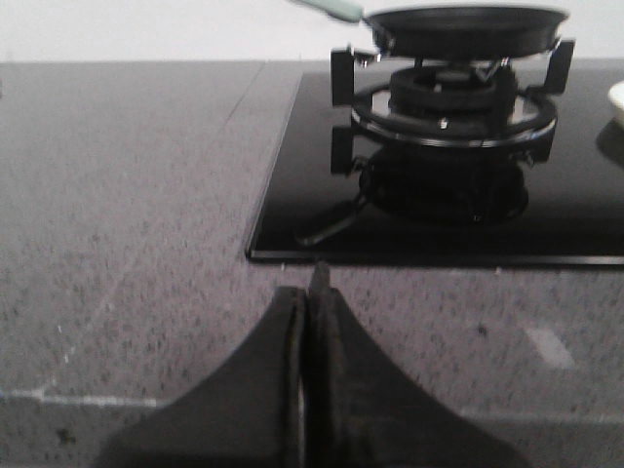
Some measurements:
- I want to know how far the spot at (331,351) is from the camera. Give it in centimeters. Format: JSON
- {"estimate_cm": 8.7}
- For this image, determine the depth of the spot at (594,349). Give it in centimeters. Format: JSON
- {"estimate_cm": 19.1}
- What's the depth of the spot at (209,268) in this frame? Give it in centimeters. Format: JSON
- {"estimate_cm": 24.5}
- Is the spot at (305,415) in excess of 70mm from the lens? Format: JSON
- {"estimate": true}
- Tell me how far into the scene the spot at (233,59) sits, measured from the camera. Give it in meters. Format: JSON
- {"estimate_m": 0.708}
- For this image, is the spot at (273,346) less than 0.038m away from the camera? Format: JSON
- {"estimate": false}
